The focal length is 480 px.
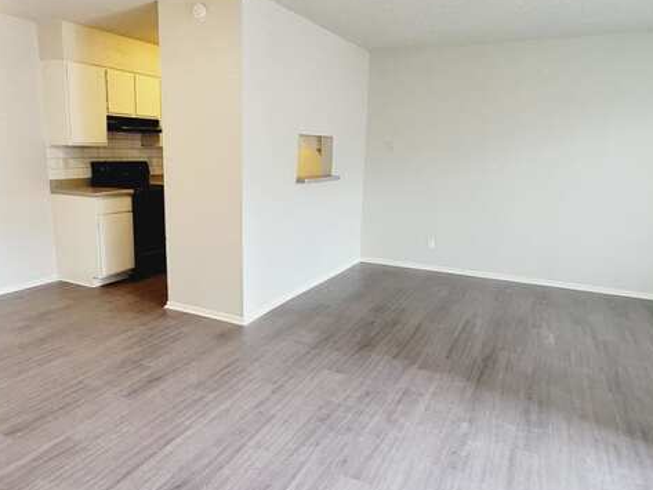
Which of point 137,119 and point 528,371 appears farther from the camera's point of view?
point 137,119

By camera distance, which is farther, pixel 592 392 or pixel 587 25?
pixel 587 25

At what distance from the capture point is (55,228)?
15.0ft

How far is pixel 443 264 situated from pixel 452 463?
3642mm

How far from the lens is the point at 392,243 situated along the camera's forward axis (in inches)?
232

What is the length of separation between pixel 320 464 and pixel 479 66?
4.42 metres

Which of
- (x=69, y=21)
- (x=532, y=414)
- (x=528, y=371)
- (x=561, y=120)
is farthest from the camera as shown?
(x=561, y=120)

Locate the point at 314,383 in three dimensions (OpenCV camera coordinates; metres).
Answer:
(-0.08, 0.81, 2.85)

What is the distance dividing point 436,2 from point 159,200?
3.14 meters

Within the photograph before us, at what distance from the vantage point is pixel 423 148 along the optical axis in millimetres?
5538

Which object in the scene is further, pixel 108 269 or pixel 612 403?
pixel 108 269

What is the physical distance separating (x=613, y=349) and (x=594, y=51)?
2802 mm

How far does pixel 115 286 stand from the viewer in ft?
15.0

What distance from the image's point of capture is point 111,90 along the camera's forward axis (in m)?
4.55

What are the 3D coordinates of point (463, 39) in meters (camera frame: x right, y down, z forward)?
(1.32, -2.01, 4.89)

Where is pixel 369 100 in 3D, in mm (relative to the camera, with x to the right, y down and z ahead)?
(483, -1684, 5694)

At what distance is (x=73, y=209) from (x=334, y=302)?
8.67 feet

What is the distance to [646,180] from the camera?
187 inches

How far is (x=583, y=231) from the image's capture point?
5.03 metres

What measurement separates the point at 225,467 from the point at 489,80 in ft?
15.0

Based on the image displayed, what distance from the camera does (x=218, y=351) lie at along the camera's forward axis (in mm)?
3187

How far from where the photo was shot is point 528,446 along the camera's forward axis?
93.4 inches

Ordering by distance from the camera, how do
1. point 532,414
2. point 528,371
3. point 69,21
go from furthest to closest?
point 69,21 → point 528,371 → point 532,414
